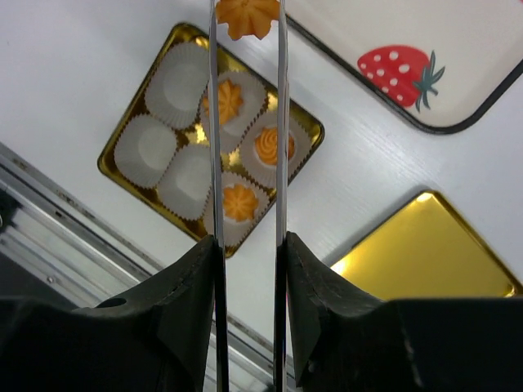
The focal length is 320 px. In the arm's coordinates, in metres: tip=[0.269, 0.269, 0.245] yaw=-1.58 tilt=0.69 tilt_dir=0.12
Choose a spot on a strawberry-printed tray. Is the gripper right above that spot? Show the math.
Strawberry-printed tray: at (438, 59)
Going straight down, the gripper lands at: (280, 178)
Gap right in the image ≈ 0.156 m
Gap up in the image ≈ 0.118 m
Image right, in the arm's axes = (cos(yaw), sin(yaw)) = (cos(-1.58), sin(-1.58)) = (-0.009, -1.000)
Image up, in the arm's axes = (-sin(yaw), cos(yaw)) = (1.000, -0.009)
Move = gap right × image right + gap up × image up = 0.156 × (-0.009, -1.000) + 0.118 × (1.000, -0.009) = (0.117, -0.157) m
New position = tip + move = (0.269, 0.269) + (0.117, -0.157) = (0.386, 0.112) m
Distance to move = √(0.117² + (-0.157)²) = 0.196 m
Lined up (within 0.02 m)? 0.196 ≥ 0.02, so no
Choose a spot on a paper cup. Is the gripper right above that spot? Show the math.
Paper cup: at (145, 144)
Going straight down, the gripper lands at: (280, 178)
Gap right in the image ≈ -0.145 m
Gap up in the image ≈ 0.040 m
Image right, in the arm's axes = (cos(yaw), sin(yaw)) = (cos(-1.58), sin(-1.58)) = (-0.009, -1.000)
Image up, in the arm's axes = (-sin(yaw), cos(yaw)) = (1.000, -0.009)
Move = gap right × image right + gap up × image up = -0.145 × (-0.009, -1.000) + 0.040 × (1.000, -0.009) = (0.041, 0.145) m
New position = tip + move = (0.269, 0.269) + (0.041, 0.145) = (0.310, 0.414) m
Distance to move = √(0.041² + 0.145²) = 0.151 m
Lined up (within 0.02 m)? 0.151 ≥ 0.02, so no
